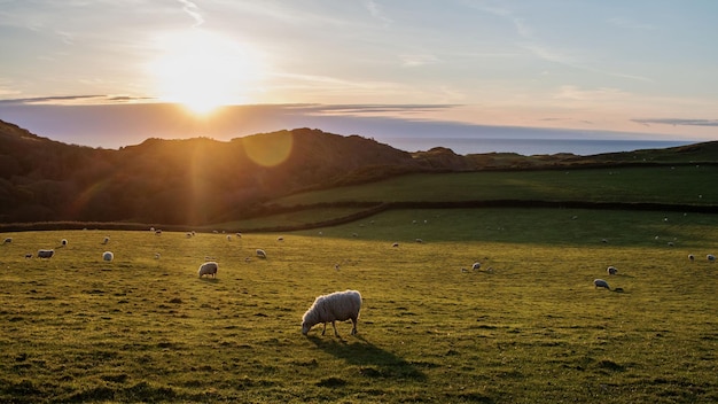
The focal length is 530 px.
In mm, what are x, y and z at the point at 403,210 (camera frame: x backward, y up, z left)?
(-69875, -1132, -5812)

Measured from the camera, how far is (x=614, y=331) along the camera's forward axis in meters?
22.5

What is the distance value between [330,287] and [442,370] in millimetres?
13673

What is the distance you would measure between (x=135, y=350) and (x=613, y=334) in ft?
60.4

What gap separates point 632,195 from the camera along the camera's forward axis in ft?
220

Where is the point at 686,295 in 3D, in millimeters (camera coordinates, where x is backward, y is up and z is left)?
(-29938, -5272, -18467)

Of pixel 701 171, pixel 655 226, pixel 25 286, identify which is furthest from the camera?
pixel 701 171

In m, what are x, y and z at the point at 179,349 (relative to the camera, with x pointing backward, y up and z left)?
(-18.31, -5.08, 6.19)

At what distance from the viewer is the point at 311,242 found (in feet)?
166

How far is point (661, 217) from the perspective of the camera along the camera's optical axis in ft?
193

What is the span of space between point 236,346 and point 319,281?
533 inches

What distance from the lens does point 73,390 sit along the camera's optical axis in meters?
14.5

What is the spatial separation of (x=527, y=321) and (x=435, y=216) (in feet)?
137

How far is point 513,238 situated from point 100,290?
3845cm

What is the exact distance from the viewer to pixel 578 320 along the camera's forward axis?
24.1 meters

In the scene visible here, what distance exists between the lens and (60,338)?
18438 millimetres

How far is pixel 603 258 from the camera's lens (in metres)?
41.2

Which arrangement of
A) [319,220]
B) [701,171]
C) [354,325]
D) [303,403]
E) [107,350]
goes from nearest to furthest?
[303,403]
[107,350]
[354,325]
[319,220]
[701,171]

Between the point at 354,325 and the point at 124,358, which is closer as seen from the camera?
the point at 124,358

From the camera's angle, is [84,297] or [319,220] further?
[319,220]

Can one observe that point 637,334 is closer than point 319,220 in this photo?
Yes

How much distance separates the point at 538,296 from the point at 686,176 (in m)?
61.0

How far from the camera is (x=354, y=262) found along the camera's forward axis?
40375 millimetres
